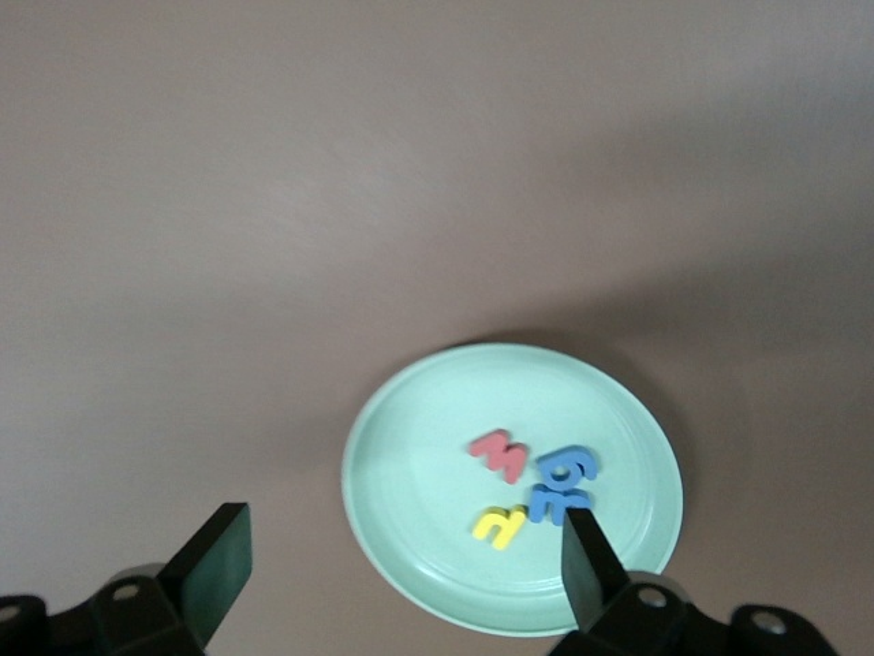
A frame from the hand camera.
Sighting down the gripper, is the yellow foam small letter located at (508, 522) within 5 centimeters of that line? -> no
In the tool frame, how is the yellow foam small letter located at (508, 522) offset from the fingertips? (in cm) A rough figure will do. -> right 5, down 7 and forward 17
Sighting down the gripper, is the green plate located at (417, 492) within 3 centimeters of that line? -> no
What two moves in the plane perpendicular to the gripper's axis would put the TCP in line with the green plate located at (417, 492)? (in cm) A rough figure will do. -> left 1 and down 6
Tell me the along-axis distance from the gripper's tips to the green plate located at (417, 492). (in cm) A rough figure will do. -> 18
